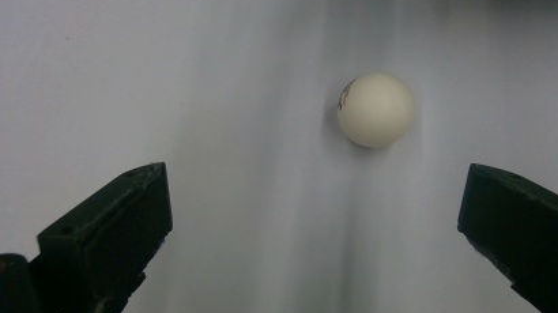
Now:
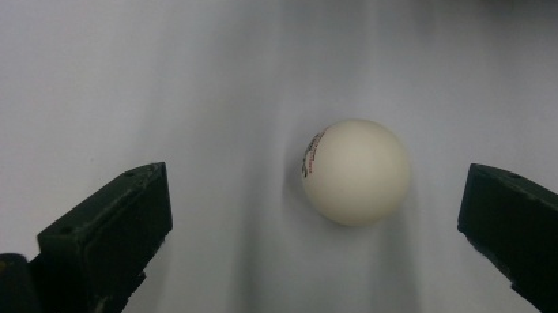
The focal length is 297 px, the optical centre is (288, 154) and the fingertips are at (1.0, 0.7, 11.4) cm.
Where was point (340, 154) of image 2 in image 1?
[367, 95]
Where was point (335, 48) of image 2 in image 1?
[368, 28]
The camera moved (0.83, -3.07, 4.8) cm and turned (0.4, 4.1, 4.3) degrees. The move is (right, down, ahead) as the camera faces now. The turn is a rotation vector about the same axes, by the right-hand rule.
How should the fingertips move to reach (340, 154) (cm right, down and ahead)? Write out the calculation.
Same point in image 1: (367, 95)
Lens distortion: small
Corrected for the turn = (367, 95) rotated by (-0.4, -4.1, -4.3) degrees = (340, 93)
Parallax in y = 93 − 154 = -61 px
Pixels from centre = 93 − 154 = -61 px
Depth = (focal length × move down − pixels from centre × move ahead) ÷ parallax = (297 × (-3.07) − (-61) × 4.8) ÷ (-61) = (-911.79 − (-292.8)) ÷ (-61) = -618.99 ÷ (-61) = 10.1 cm
Right of the camera = (x − centre x) × depth ÷ focal length = (340 − 288) × 10.1 ÷ 297 = 1.8 cm
Down from the camera = (y − centre y) × depth ÷ focal length = (154 − 154) × 10.1 ÷ 297 = 0.0 cm
Offset = (right, down, depth) − fingertips = (1.8, 0.0, 10.1) − (1.0, 0.7, 11.4) = (0.8, -0.7, -1.3) cm
Between the fingers? maybe
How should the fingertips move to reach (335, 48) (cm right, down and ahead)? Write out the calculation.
Same point in image 1: (368, 28)
Lens distortion: small
Corrected for the turn = (368, 28) rotated by (-0.4, -4.1, -4.3) degrees = (336, 28)
Parallax in y = 28 − 48 = -20 px
Pixels from centre = 28 − 154 = -126 px
Depth = (focal length × move down − pixels from centre × move ahead) ÷ parallax = (297 × (-3.07) − (-126) × 4.8) ÷ (-20) = (-911.79 − (-604.8)) ÷ (-20) = -306.99 ÷ (-20) = 15.3 cm
Right of the camera = (x − centre x) × depth ÷ focal length = (335 − 288) × 15.3 ÷ 297 = 2.4 cm
Down from the camera = (y − centre y) × depth ÷ focal length = (48 − 154) × 15.3 ÷ 297 = -5.5 cm
Offset = (right, down, depth) − fingertips = (2.4, -5.5, 15.3) − (1.0, 0.7, 11.4) = (1.4, -6.2, 3.9) cm
Between the fingers? no
